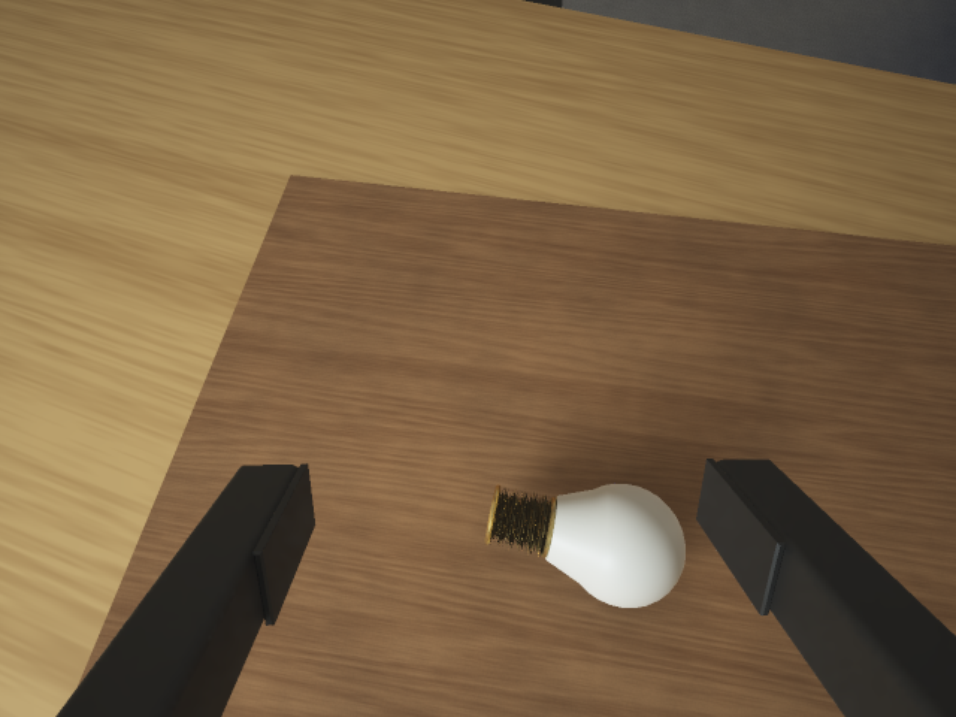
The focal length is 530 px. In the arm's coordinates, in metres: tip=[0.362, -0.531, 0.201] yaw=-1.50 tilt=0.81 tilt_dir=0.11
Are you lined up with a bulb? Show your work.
Bulb: pixel (598, 539)
Spot straight below the gripper: (496, 556)
Error right in the picture ≈ 0.037 m
Error up in the picture ≈ 0.001 m
Picture right, in the arm's axes = (cos(yaw), sin(yaw)) = (cos(-1.50), sin(-1.50)) = (0.071, -0.997)
Picture up, in the arm's axes = (-sin(yaw), cos(yaw)) = (0.997, 0.071)
Move = error right * picture right + error up * picture up = 0.037 * (0.071, -0.997) + 0.001 * (0.997, 0.071) = (0.004, -0.037) m
New position = tip + move = (0.362, -0.531) + (0.004, -0.037) = (0.366, -0.568) m
Length of the move = sqrt(0.004^2 + (-0.037)^2) = 0.037 m
Lined up (within 0.02 m)? 0.037 >= 0.02, so no
